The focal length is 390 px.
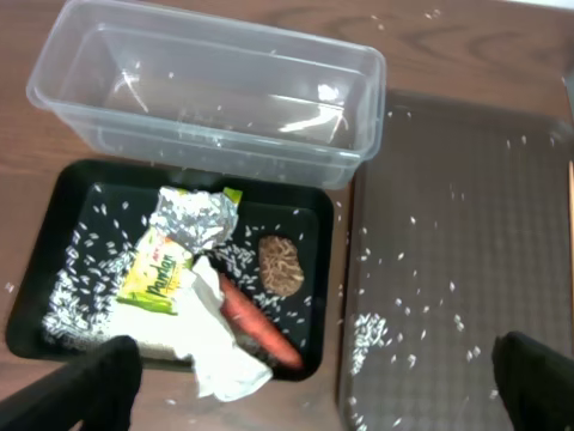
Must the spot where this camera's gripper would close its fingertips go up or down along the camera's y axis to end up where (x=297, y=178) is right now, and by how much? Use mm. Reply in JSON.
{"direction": "up", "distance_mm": 74}

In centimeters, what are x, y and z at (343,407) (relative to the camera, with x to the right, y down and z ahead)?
(5.4, 18.1, 36.2)

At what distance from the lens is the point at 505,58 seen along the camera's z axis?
52.8 cm

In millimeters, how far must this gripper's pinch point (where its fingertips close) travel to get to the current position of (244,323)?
282

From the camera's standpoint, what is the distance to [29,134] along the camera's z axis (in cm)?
45.3

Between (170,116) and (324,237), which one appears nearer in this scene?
(324,237)

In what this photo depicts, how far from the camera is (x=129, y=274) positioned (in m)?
0.376

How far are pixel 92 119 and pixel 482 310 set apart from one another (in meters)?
0.428

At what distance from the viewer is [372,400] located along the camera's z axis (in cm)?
36.6

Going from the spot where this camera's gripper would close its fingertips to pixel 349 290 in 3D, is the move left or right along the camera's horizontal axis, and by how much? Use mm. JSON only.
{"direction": "right", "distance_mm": 59}

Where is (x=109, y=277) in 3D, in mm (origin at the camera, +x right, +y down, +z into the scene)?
(-174, 61, 397)

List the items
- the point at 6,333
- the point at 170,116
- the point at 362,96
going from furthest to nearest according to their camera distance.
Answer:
the point at 170,116 > the point at 362,96 > the point at 6,333

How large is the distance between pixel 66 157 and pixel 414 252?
0.397 m

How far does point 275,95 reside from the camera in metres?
0.477

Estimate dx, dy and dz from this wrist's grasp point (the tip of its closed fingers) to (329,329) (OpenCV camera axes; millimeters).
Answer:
(36, 81, 293)

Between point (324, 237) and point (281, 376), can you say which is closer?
point (281, 376)

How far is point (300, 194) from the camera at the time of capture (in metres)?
0.408

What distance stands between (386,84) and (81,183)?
1.240ft

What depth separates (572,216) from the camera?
0.440 m

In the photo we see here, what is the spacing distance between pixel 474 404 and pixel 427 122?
324 mm

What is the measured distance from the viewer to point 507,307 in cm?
40.1

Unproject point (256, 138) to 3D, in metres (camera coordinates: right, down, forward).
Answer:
(-0.027, -0.070, 0.357)

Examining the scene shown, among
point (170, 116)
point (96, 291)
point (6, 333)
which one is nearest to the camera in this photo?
point (6, 333)

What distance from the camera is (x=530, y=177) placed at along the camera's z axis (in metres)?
0.457

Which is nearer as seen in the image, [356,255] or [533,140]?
[356,255]

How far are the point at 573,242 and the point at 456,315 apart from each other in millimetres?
178

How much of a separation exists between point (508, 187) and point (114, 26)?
48.3cm
